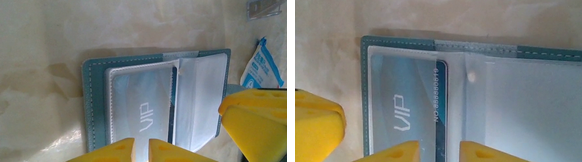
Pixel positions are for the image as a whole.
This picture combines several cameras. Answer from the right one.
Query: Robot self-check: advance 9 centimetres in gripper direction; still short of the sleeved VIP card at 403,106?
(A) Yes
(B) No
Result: (B)
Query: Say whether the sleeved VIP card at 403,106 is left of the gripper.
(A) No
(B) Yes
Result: (B)
